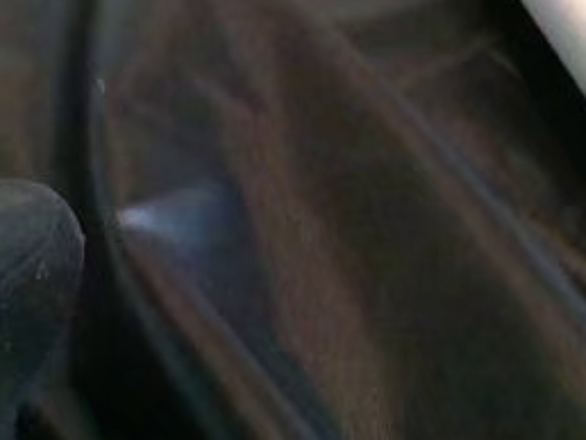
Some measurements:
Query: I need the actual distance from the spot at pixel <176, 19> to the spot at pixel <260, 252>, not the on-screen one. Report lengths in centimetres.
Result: 6.6
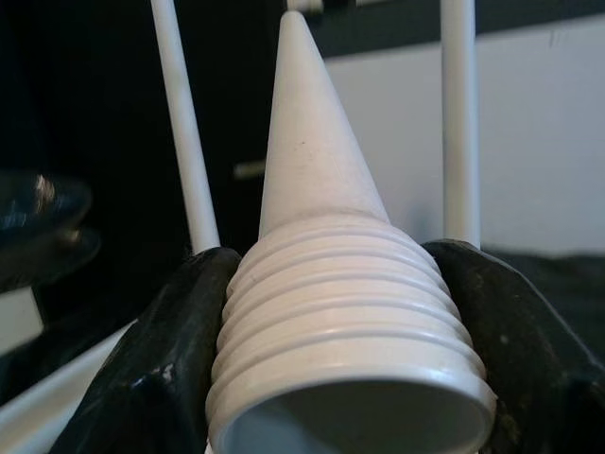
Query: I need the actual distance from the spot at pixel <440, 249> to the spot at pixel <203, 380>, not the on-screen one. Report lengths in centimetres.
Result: 5.4
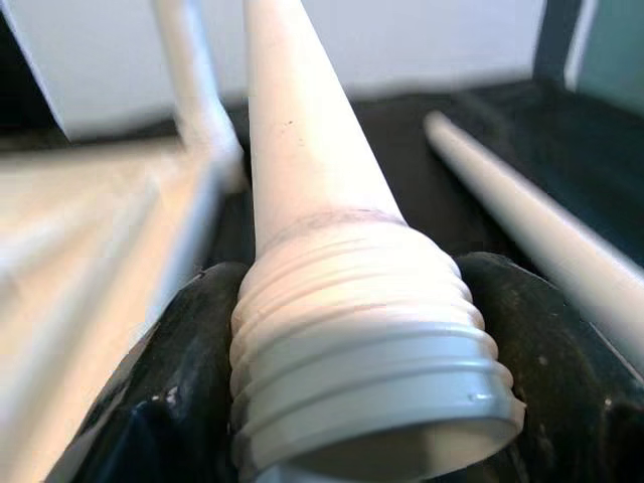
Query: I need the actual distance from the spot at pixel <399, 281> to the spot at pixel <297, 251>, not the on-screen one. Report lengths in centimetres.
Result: 1.8
